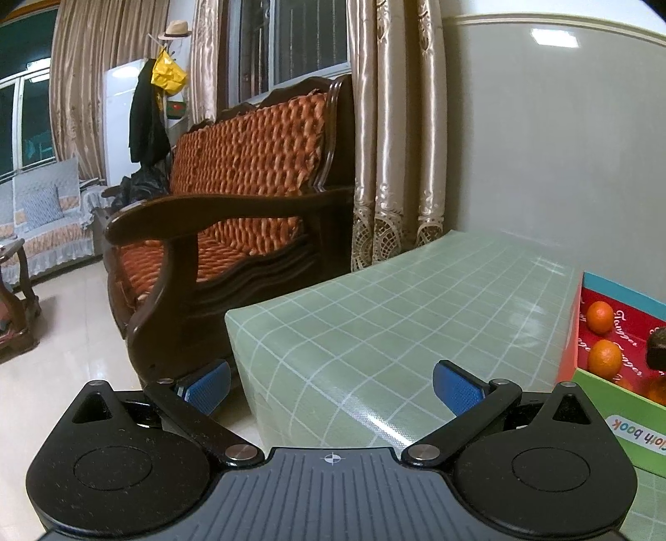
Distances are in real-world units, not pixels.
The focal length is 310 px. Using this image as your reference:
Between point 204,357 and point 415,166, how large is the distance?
61.8 centimetres

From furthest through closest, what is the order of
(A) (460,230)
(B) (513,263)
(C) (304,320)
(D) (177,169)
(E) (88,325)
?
(D) (177,169) > (E) (88,325) > (A) (460,230) > (B) (513,263) > (C) (304,320)

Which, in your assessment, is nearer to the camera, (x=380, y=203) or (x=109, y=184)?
(x=380, y=203)

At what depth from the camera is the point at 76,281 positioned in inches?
60.59

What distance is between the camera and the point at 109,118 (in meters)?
1.899

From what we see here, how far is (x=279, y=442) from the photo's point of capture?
278mm

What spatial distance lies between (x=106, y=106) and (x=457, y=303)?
3079mm

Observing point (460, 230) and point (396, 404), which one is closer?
point (396, 404)

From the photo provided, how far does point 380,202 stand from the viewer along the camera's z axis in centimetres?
64.5

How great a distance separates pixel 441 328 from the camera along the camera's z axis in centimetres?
29.7

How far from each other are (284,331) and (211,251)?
0.797 metres

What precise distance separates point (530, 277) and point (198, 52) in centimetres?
204.8

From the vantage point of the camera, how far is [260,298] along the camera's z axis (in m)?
0.701

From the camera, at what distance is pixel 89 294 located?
139.3cm

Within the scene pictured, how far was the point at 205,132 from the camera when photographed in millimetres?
1350

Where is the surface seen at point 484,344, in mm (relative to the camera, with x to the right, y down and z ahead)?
(146, 55, 270)

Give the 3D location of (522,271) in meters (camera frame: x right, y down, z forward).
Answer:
(0.307, -0.026, 0.437)

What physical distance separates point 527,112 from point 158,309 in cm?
84.2

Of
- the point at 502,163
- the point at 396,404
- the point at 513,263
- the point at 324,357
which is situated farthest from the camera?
the point at 502,163

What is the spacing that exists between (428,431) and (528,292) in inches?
11.59

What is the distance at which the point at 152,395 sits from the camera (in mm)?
80

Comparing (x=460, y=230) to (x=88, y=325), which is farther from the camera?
(x=88, y=325)

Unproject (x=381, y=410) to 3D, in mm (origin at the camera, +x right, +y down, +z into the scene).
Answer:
(34, 85, 202)
